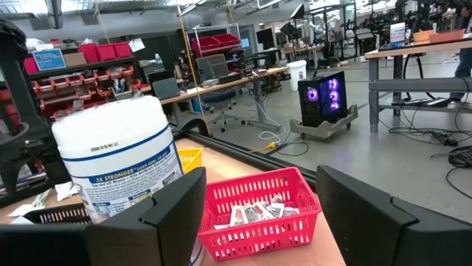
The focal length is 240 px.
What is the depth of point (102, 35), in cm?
416.9
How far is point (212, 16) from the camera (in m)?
4.65
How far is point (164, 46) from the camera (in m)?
3.94
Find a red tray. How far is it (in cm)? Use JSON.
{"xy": [233, 242], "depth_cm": 30.5}
